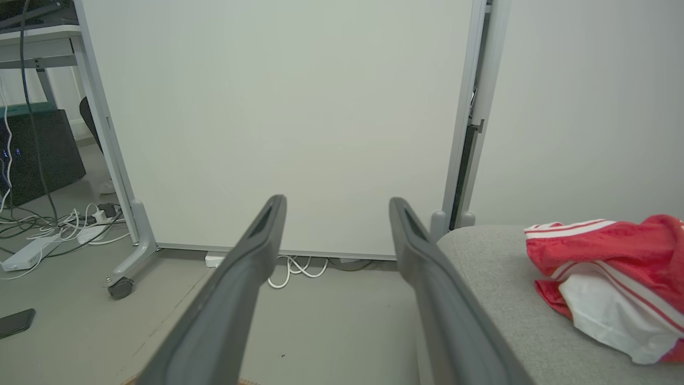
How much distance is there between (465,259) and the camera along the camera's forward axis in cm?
40.1

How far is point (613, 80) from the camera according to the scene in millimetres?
558

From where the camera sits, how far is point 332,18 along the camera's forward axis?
0.586 m

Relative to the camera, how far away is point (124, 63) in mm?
671

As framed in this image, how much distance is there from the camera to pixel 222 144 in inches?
28.90

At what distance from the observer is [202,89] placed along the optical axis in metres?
0.678

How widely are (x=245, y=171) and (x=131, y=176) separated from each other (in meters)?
0.380

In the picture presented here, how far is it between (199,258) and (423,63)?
0.953 m

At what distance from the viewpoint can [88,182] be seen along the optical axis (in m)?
1.766

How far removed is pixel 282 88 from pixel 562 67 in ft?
2.149

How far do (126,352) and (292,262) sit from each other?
490 mm

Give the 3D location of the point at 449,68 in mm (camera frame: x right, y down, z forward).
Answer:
(257, -289, 602)

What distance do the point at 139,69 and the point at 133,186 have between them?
14.45 inches

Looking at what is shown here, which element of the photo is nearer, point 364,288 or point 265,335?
point 265,335

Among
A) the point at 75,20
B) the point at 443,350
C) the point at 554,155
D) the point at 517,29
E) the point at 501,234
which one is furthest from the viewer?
the point at 75,20

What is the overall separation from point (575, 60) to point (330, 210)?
69.8 centimetres

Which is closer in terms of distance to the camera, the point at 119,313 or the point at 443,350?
the point at 443,350

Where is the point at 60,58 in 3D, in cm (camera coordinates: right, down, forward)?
(-97.2, -46.7, 85.5)

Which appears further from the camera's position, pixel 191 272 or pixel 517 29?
pixel 191 272

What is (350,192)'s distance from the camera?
75.3 centimetres

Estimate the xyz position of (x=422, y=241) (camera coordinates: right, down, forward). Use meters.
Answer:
(0.027, 0.016, 0.082)

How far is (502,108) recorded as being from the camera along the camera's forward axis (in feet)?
2.036

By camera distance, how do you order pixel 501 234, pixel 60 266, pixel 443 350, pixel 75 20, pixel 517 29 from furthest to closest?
pixel 60 266
pixel 75 20
pixel 517 29
pixel 501 234
pixel 443 350
